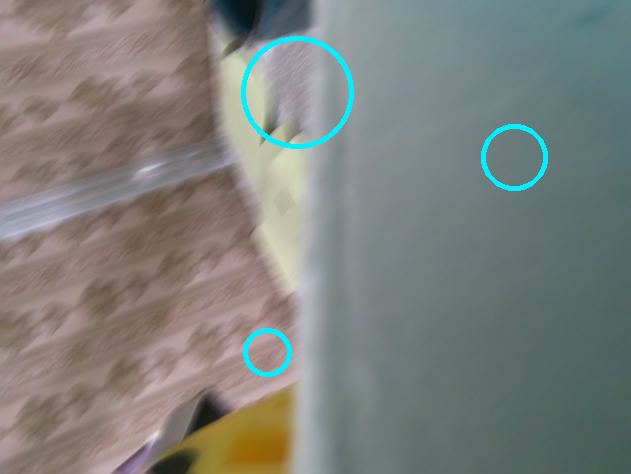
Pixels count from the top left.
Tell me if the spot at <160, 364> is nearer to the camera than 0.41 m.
no
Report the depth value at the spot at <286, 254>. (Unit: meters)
0.479
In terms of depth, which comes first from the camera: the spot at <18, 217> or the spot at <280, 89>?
spot at <280, 89>
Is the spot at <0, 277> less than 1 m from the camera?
yes
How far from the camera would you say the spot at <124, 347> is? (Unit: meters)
0.689
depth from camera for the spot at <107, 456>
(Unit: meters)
0.639
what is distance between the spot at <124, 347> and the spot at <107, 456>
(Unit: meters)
0.163
